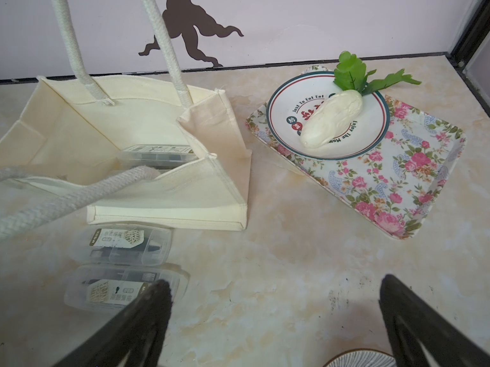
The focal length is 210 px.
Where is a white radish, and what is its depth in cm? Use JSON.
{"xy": [328, 123], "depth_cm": 31.5}
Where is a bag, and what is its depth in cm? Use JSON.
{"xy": [84, 118], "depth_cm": 28.4}
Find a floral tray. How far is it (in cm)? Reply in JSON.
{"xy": [390, 183], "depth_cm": 31.0}
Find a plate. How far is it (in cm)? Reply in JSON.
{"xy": [305, 91], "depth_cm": 40.9}
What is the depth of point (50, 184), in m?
0.20
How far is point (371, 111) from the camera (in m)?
0.36
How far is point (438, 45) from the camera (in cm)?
49.1
